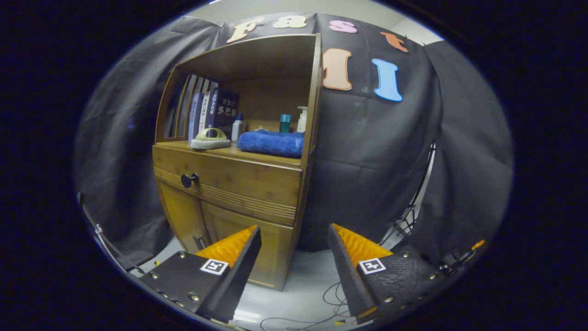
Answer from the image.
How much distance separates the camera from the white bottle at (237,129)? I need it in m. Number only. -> 0.567
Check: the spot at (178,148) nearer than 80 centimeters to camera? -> Yes.
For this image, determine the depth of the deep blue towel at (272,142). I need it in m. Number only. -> 0.336
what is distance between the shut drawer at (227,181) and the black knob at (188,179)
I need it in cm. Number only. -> 10.7
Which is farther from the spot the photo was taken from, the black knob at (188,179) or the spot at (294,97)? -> spot at (294,97)
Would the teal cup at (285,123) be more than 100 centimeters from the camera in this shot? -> No.
